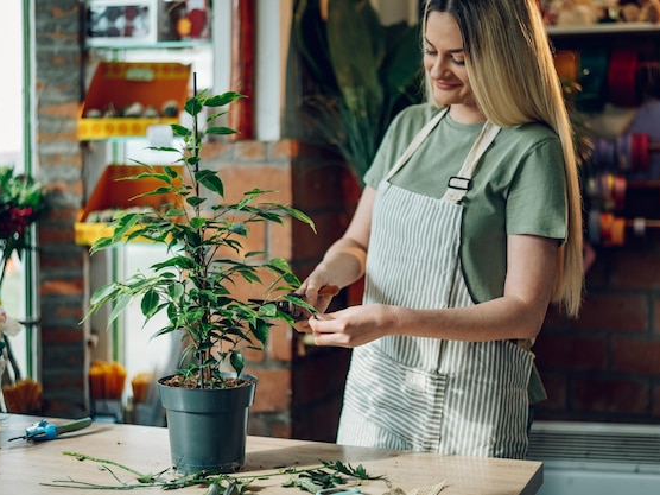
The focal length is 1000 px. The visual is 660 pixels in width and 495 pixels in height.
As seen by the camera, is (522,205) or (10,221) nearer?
(522,205)

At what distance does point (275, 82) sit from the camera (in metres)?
2.89

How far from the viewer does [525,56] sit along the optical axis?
1.95 m

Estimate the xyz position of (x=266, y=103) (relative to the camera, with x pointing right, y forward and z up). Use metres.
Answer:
(-0.18, 2.90, 0.42)

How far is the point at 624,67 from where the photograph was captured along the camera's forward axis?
2.98 m

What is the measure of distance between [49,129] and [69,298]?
0.57 metres

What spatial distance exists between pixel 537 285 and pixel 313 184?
1.22 meters

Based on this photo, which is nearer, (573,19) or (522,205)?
(522,205)

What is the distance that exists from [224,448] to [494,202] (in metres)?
0.74

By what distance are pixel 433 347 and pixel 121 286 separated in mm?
686

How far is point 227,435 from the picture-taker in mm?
1584

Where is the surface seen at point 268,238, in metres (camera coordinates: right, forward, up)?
(-0.17, 2.85, 0.03)

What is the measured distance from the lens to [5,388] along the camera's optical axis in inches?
112

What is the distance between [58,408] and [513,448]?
1884 mm

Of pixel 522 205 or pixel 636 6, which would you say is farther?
pixel 636 6

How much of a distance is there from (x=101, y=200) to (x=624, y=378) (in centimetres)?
181

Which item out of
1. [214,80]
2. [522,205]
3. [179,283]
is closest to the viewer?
[179,283]

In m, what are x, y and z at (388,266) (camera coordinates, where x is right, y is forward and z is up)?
(0.12, 2.09, -0.04)

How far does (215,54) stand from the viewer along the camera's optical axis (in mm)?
2916

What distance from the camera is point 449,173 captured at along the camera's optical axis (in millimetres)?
2045

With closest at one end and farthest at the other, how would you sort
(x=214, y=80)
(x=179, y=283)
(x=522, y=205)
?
(x=179, y=283) → (x=522, y=205) → (x=214, y=80)

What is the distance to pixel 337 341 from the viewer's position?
1.75 m

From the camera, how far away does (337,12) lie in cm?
294
